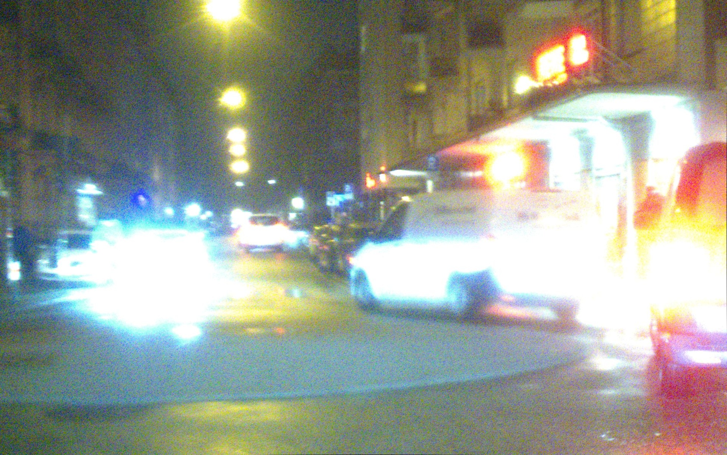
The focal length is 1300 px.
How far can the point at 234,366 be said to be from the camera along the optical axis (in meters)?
12.1

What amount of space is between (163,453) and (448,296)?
10484 millimetres

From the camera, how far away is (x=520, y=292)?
16.9 meters

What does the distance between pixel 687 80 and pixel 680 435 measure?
15.1 metres

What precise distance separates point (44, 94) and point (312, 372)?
43872 millimetres

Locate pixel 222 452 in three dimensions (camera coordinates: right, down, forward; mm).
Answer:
(-886, 1452, 8288)

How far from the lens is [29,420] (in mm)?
9377

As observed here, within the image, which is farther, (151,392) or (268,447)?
(151,392)

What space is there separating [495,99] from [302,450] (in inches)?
1370

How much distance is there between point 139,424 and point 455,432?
228 centimetres

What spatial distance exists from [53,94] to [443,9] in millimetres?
18141

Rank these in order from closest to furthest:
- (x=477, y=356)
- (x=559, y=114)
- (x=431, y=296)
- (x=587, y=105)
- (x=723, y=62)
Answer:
(x=477, y=356) < (x=431, y=296) < (x=723, y=62) < (x=587, y=105) < (x=559, y=114)

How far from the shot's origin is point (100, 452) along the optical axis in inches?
321

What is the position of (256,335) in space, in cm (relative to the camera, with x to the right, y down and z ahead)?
(-116, 123, 1427)

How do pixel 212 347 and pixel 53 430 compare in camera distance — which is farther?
pixel 212 347

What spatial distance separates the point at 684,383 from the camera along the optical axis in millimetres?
9146

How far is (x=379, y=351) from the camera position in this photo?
13.1 m

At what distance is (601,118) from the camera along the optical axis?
1066 inches

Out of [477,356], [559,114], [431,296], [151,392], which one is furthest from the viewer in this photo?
[559,114]

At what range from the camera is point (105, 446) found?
837 cm

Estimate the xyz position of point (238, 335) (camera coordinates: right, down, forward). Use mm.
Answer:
(-1372, 1250, 14509)

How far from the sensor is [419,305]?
19382mm
